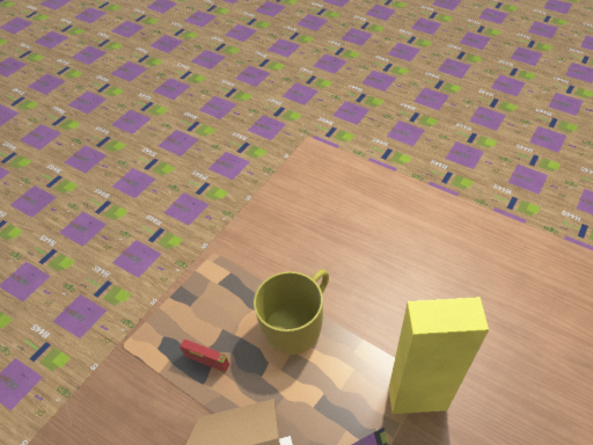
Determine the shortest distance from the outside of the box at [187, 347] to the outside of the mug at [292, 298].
Around 0.057 m.

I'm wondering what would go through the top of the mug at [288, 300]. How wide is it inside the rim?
Around 0.087 m.

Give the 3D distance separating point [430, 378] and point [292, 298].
Around 0.257 m.

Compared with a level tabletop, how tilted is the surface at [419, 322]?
Around 0 deg.

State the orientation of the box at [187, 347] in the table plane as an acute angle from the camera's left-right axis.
Around 24 deg.

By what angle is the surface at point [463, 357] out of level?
Around 90 deg.

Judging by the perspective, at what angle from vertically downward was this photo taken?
Around 40 deg.

